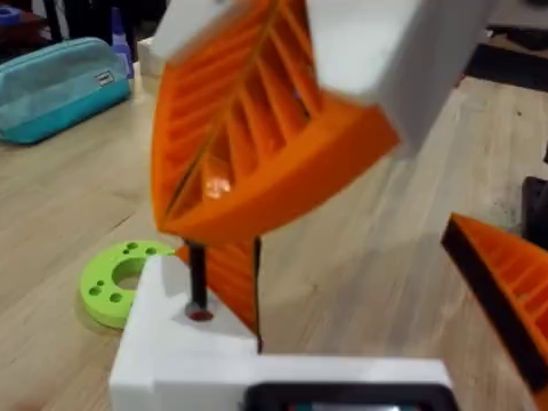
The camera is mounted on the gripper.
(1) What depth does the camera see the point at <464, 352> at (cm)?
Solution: 34.3 cm.
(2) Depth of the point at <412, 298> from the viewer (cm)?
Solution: 38.5 cm.
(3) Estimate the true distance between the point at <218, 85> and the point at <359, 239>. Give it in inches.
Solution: 13.1 in.
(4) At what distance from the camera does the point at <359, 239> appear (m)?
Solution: 0.444 m.
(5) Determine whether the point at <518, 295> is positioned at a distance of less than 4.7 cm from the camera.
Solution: No.
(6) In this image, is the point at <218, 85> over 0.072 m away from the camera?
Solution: Yes.
